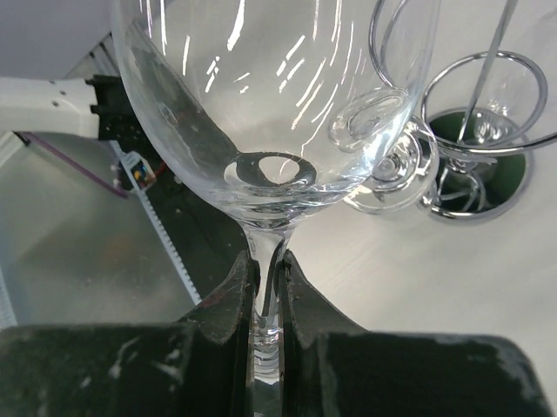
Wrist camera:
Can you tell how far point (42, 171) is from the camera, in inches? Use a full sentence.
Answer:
From the lens, point (42, 171) is about 27.2 inches away.
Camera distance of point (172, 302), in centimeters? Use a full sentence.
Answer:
The depth of point (172, 302) is 52.2 centimeters.
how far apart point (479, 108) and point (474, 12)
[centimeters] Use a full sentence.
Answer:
The distance of point (479, 108) from point (474, 12) is about 14.0 centimeters.
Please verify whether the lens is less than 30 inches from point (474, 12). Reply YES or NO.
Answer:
YES
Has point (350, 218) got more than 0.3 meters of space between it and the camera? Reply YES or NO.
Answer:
YES
